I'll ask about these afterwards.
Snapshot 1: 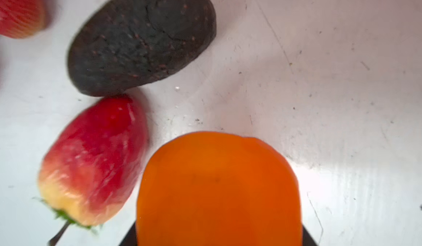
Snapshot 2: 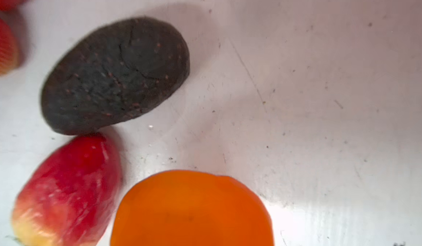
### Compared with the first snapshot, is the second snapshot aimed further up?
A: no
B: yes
B: yes

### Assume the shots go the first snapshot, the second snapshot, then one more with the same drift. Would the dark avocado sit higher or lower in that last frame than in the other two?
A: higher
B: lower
B: lower

